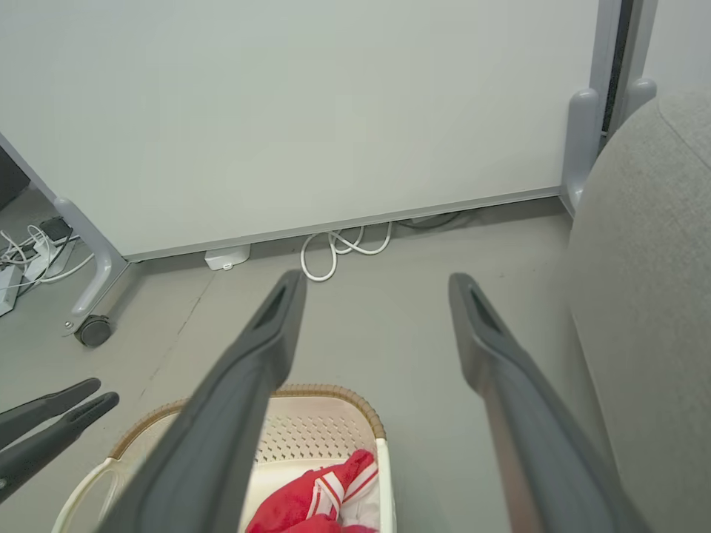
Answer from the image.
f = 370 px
What's the depth of the surface at (531, 485) in this frame?

Roughly 0.055m.

What's the depth of the surface at (163, 232) in this frame?

Roughly 0.765m.

What's the depth of the surface at (647, 262) in this frame?

Roughly 0.219m.

What's the depth of the surface at (22, 206) in this frame?

Roughly 1.631m.

What's the depth of the surface at (355, 195) in this frame?

Roughly 0.656m.

What's the depth of the surface at (309, 104) in this frame?

Roughly 0.550m.

